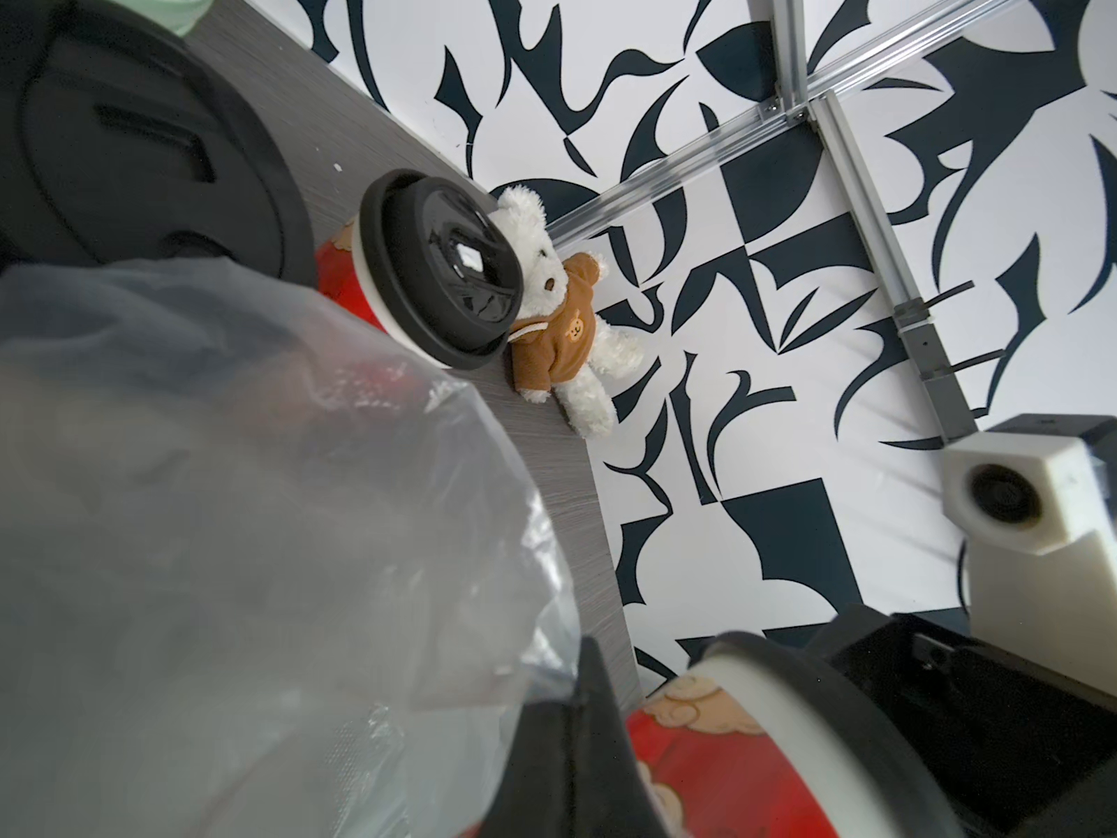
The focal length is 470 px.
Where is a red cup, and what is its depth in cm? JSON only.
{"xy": [419, 266], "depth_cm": 18.9}
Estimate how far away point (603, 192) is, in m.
0.772
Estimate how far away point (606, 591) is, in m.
0.643
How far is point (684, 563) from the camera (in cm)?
68.9
